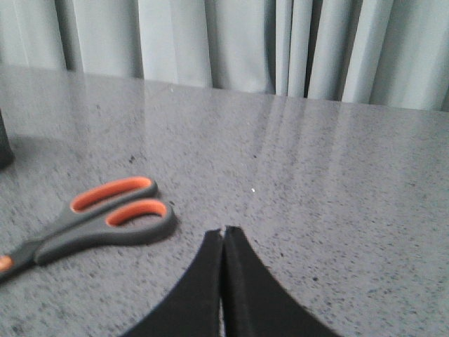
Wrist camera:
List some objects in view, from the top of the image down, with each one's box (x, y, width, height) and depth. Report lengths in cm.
1. white curtain: [0, 0, 449, 111]; 57.3 cm
2. black cylindrical object: [0, 110, 13, 59]; 32.3 cm
3. gray and orange scissors: [0, 176, 175, 107]; 25.0 cm

